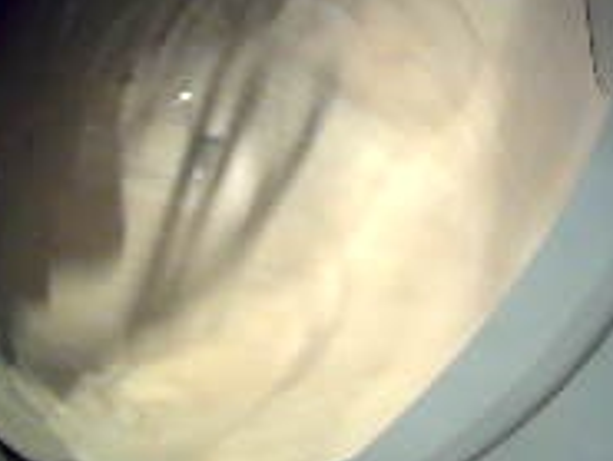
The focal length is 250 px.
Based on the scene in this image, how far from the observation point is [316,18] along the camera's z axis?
5.0cm

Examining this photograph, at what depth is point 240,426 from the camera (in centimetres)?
12.7

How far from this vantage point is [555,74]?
74 millimetres

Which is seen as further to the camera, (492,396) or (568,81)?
(492,396)

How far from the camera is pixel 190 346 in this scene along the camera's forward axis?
3.40 inches

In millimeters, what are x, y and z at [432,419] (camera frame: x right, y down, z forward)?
(359, 607, 590)

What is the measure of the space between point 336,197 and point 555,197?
0.630ft

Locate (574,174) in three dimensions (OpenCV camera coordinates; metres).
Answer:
(0.226, -0.054, 0.130)

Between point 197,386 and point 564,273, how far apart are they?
714mm

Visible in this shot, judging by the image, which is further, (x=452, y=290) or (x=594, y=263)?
(x=594, y=263)

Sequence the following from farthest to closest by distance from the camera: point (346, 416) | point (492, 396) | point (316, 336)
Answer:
point (492, 396)
point (346, 416)
point (316, 336)

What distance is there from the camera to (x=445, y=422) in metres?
0.549

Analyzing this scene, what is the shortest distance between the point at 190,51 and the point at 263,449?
0.235 m

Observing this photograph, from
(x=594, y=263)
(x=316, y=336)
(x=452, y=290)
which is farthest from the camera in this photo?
(x=594, y=263)

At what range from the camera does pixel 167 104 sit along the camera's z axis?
51 millimetres

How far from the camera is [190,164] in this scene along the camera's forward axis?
6.0cm

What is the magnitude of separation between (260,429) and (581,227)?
0.731 metres

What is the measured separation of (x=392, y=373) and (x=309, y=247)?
0.141m

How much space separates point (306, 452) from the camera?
0.196 meters

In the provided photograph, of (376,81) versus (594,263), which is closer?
(376,81)

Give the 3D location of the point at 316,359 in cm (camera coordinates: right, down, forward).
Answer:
(0.2, 6.4, 11.6)

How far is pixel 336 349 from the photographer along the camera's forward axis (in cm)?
11.8
